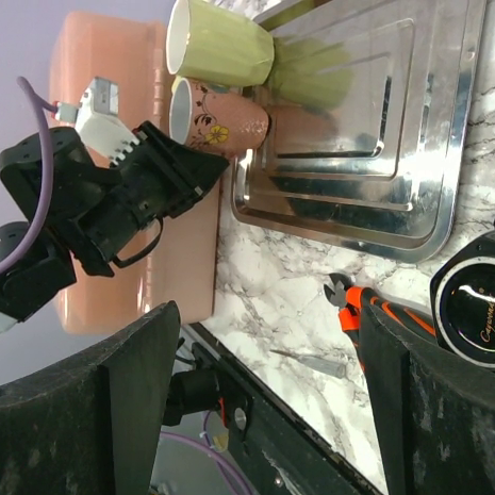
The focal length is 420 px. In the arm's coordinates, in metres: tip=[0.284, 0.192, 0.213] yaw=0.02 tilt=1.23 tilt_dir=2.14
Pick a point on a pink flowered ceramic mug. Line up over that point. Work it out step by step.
Pink flowered ceramic mug: pixel (212, 119)
Spot straight below the gripper: (427, 304)
Gap right in the picture: about -0.287 m
Gap up in the picture: about 0.196 m
Picture right, in the arm's axes = (cos(yaw), sin(yaw)) = (cos(0.02), sin(0.02)) = (1.000, 0.020)
Picture up, in the arm's axes = (-sin(yaw), cos(yaw)) = (-0.020, 1.000)
Move = gap right * picture right + gap up * picture up = -0.287 * (1.000, 0.020) + 0.196 * (-0.020, 1.000) = (-0.291, 0.190) m
New position = tip + move = (0.284, 0.192) + (-0.291, 0.190) = (-0.007, 0.382) m
Length of the move = sqrt((-0.291)^2 + 0.190^2) = 0.348 m
Lined up before moving (within 0.02 m)? 0.348 >= 0.02, so no
